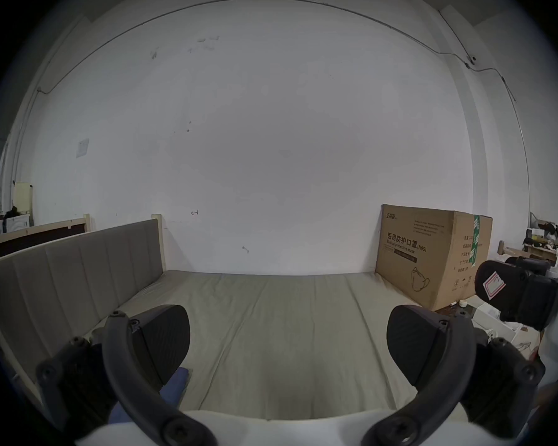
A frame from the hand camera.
The estimated depth of the point at (302, 213) from the camera is 110.6 cm.
The camera is separated from the point at (333, 143) by 105.6 cm.
The point at (151, 109) lies at roughly 94.2 cm from the camera.
